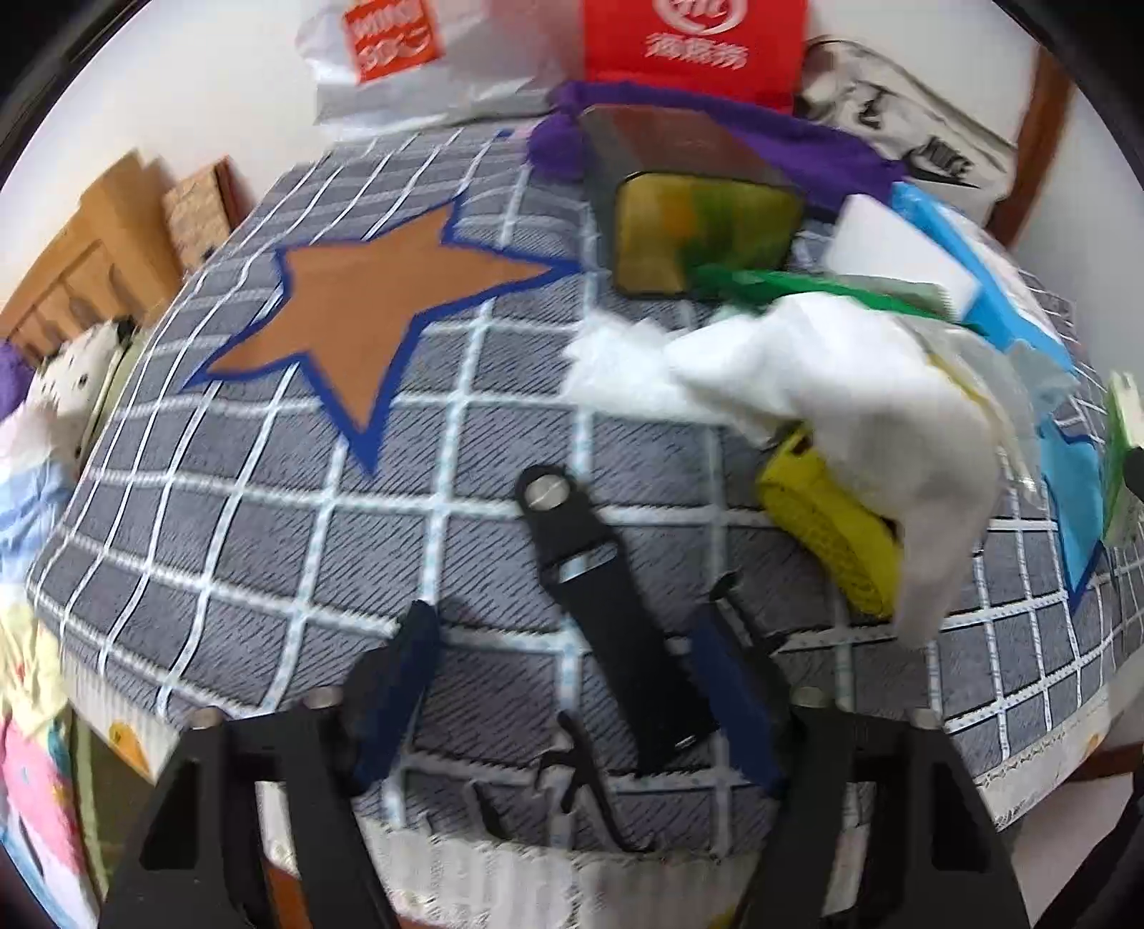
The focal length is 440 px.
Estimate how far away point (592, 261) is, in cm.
18.4
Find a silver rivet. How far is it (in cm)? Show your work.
Location: (545, 492)
Endpoints: (526, 503), (567, 482)
Apparent span = sqrt((567 - 526)^2 + (503 - 482)^2) = 46 px
Physical span: about 1.4 cm
Distance from the camera = focal length * physical span / apparent span = 440 * 1.4 / 46 = 13.4 cm
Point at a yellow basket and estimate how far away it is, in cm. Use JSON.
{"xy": [856, 547], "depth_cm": 9.5}
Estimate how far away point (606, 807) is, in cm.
9.1
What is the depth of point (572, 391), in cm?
14.6
